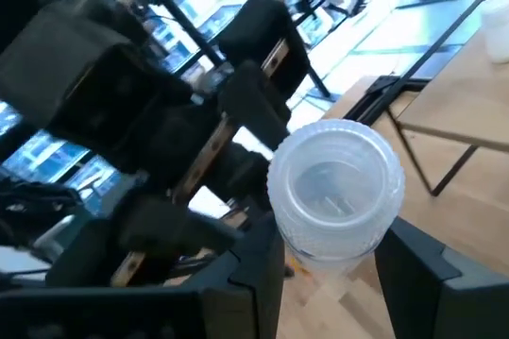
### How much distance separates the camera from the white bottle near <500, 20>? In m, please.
0.289 meters from the camera.

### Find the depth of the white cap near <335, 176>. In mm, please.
I'd say 76 millimeters.

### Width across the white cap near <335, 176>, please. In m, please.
0.033 meters

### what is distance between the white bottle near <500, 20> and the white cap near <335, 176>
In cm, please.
About 31.5 centimeters, straight-line.

